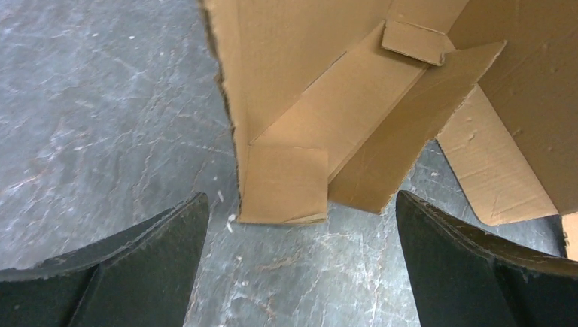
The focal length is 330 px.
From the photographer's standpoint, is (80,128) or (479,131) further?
(479,131)

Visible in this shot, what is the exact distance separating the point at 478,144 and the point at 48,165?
317 millimetres

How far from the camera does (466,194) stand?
0.822 ft

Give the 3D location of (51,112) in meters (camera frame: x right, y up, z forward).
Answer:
(-0.162, 0.035, 0.228)

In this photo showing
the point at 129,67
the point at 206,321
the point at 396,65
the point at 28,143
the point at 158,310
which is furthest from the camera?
the point at 396,65

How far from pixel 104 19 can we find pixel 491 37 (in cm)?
30.5

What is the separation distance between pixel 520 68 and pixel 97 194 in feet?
1.00

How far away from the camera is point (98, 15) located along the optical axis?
0.26 m

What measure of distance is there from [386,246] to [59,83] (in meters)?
0.26

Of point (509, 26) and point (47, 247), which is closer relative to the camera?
point (47, 247)

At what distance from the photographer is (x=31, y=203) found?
0.677 ft

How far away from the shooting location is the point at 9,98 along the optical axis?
22.7 centimetres

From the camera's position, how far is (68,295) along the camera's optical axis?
2.49 inches

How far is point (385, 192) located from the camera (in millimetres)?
196

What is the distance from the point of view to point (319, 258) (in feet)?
0.71

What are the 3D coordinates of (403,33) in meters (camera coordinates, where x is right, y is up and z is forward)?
(0.103, 0.117, 0.284)

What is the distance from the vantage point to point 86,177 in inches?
8.52

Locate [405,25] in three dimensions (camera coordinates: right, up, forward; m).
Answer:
(0.106, 0.127, 0.289)

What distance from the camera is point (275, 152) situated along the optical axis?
0.23 metres

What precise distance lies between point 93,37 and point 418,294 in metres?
0.28

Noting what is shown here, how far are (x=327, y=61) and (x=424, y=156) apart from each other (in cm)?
11.0

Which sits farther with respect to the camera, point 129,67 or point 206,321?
point 129,67

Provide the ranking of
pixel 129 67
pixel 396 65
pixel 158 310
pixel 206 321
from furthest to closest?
pixel 396 65 → pixel 129 67 → pixel 206 321 → pixel 158 310
